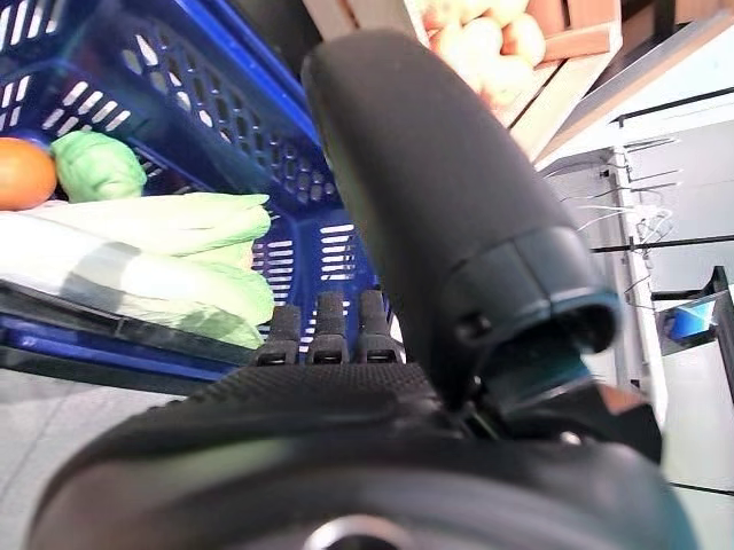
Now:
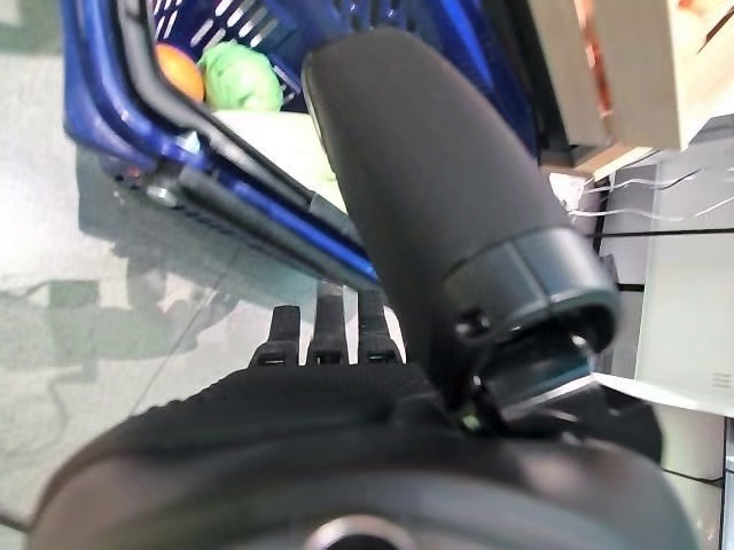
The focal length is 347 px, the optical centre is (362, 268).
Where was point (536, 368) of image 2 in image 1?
on the gripper
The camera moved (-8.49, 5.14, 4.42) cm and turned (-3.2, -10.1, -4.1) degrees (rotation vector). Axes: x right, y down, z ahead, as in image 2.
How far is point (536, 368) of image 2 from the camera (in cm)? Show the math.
Match in image 1: it moves with the camera, so can't triangulate
Depth ≈ 5.4 cm
